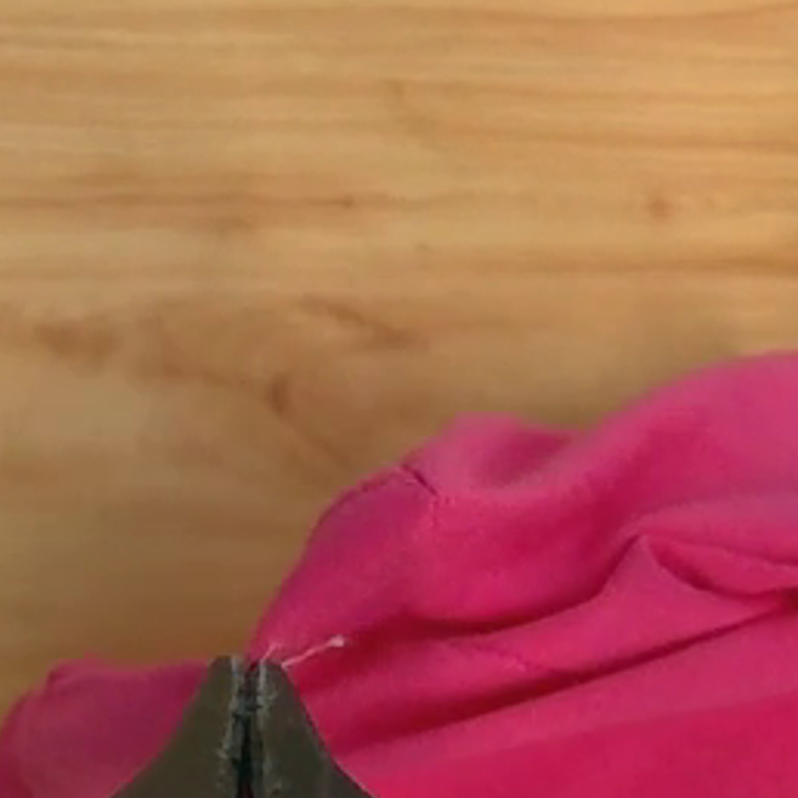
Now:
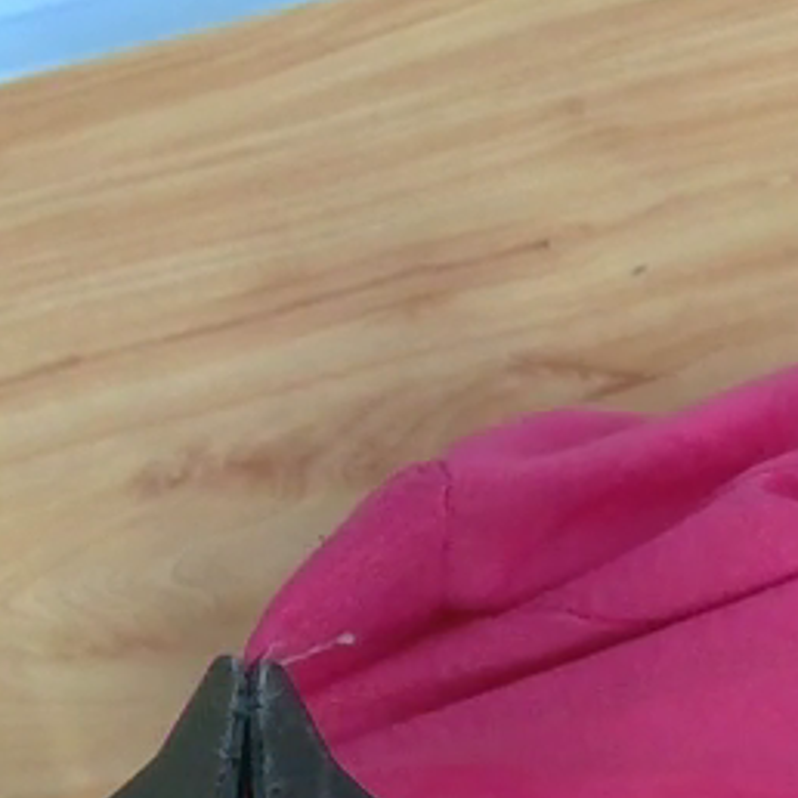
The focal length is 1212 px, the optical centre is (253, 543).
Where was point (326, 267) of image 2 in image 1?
[156, 172]
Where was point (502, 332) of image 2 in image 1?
[298, 271]
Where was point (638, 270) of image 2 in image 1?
[420, 247]
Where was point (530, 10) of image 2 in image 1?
out of view
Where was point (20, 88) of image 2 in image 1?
out of view
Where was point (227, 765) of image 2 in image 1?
on the gripper
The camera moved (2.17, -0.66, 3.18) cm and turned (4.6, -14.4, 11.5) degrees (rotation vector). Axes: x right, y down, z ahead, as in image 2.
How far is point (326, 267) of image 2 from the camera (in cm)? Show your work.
Match in image 1: (156, 172)
Lens distortion: small
With the camera's turn undone = (156, 172) rotated by (-4.6, 14.4, -11.5) degrees = (398, 270)
Shift in x = 398 - 326 = 72 px
Pixels from centre = 398 - 253 = 145 px
Depth = (focal length * move right - pixels from centre * move ahead) / shift = (1212 * 2.17 - 145 * 3.18) / 72 = (2630.04 - 461.1) / 72 = 2168.94 / 72 = 30.1 cm
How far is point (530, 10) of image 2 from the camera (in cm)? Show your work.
Match in image 1: out of view, so can't triangulate
Estimated depth ≈ 33.4 cm
